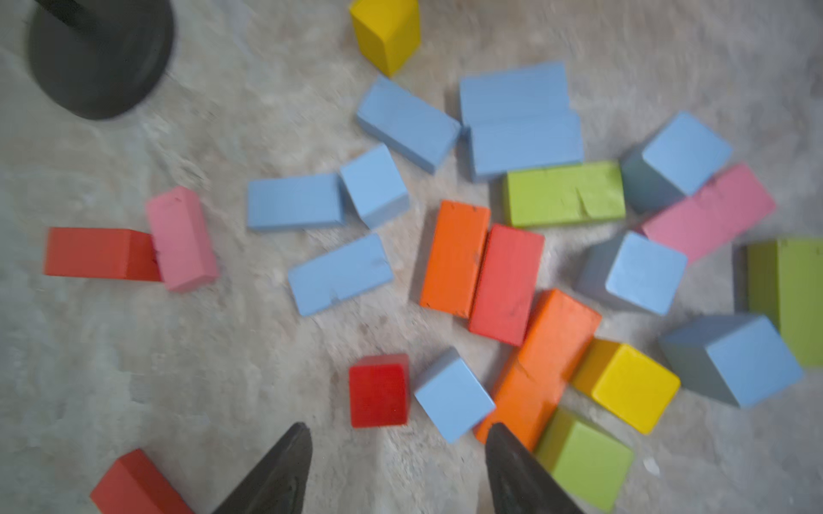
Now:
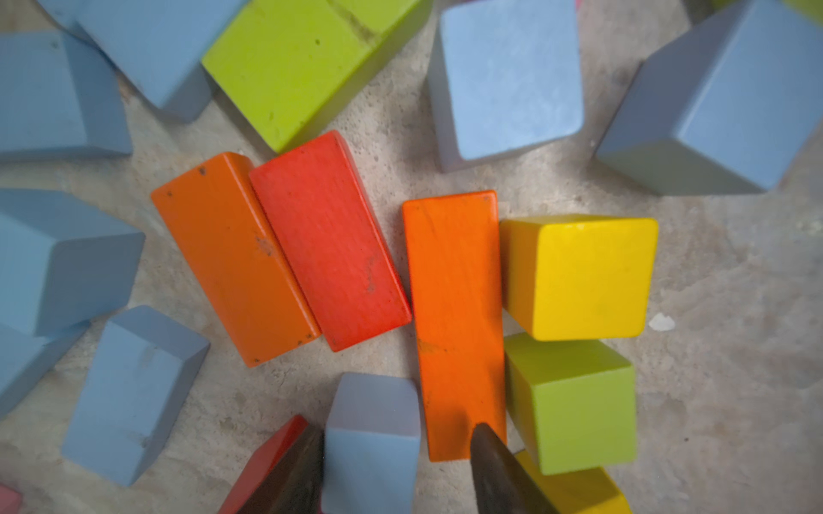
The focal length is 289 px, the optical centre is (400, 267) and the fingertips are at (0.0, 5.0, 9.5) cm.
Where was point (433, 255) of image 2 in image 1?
[553, 322]
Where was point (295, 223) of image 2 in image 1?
[497, 259]
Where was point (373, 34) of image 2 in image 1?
[587, 215]
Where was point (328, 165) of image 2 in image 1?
[531, 248]
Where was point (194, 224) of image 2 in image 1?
[451, 225]
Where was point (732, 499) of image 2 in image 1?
out of view
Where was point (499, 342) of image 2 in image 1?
[557, 395]
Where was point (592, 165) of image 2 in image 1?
[653, 344]
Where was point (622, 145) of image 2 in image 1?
[675, 341]
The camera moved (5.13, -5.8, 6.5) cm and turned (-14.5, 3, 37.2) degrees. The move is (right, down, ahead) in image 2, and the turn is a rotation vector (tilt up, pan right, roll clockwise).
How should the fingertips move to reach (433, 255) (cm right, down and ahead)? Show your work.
In image 1: (553, 322)
Lens distortion: small, but non-square pixels can throw off triangulation
Depth by eye ≈ 8.8 cm
Right of the camera = (x - centre x) × depth / focal length = (433 - 400) × 8.8 / 289 = 1.0 cm
Down from the camera = (y - centre y) × depth / focal length = (255 - 267) × 8.8 / 289 = -0.4 cm
Offset = (right, down, depth) - fingertips = (1.0, -0.4, 8.8) - (0.0, 5.0, 9.5) = (1.0, -5.4, -0.7) cm
Is that point where the fingertips would close? no
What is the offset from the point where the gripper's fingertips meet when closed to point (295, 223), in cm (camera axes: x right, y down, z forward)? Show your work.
In image 1: (497, 259)
Lens distortion: small
With the camera's turn undone = (497, 259) rotated by (14.5, -3, -37.2) degrees = (438, 133)
Parallax in x = 438 - 295 = 143 px
Pixels from centre = 438 - 400 = 38 px
Depth = (focal length × move right - pixels from centre × move ahead) / parallax = (289 × 5.13 - 38 × 6.5) / 143 = (1482.57 - 247) / 143 = 1235.57 / 143 = 8.6 cm
Right of the camera = (x - centre x) × depth / focal length = (295 - 400) × 8.6 / 289 = -3.1 cm
Down from the camera = (y - centre y) × depth / focal length = (223 - 267) × 8.6 / 289 = -1.3 cm
Offset = (right, down, depth) - fingertips = (-3.1, -1.3, 8.6) - (0.0, 5.0, 9.5) = (-3.1, -6.3, -0.9) cm
Is that point where the fingertips would close? no
